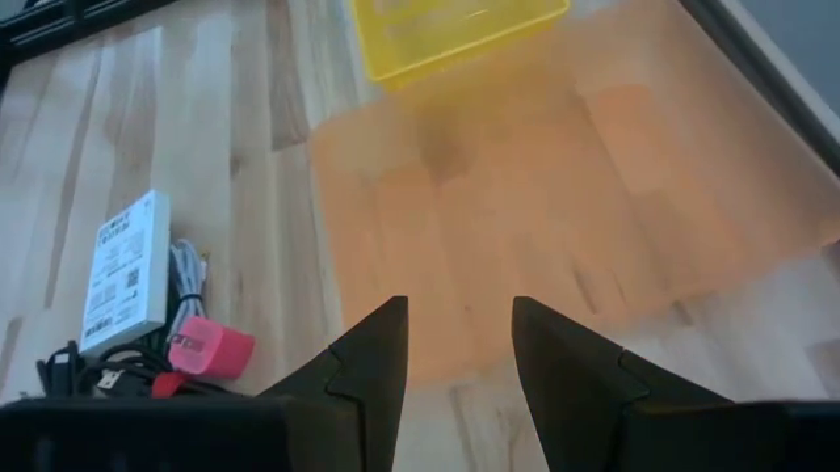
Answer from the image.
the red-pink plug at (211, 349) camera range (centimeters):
27.7
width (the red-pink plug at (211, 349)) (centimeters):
3.4
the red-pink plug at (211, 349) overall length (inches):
2.0
